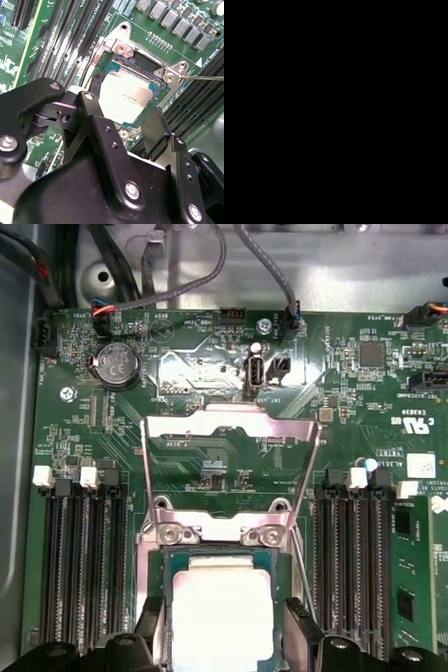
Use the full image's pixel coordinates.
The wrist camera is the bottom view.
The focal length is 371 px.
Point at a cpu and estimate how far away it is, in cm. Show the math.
Pixel: (220, 615)
Opposite edges: (172, 613), (273, 613)
Span in pixels = 273 - 172 = 101 px
Physical span ≈ 4.2 cm
Distance from the camera = focal length · physical span / span in pixels = 371 · 4.2 / 101 = 15.4 cm
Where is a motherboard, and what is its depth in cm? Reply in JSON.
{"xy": [226, 448], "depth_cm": 17.6}
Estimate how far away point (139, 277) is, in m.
0.203
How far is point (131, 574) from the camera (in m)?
0.169
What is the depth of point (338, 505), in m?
0.168
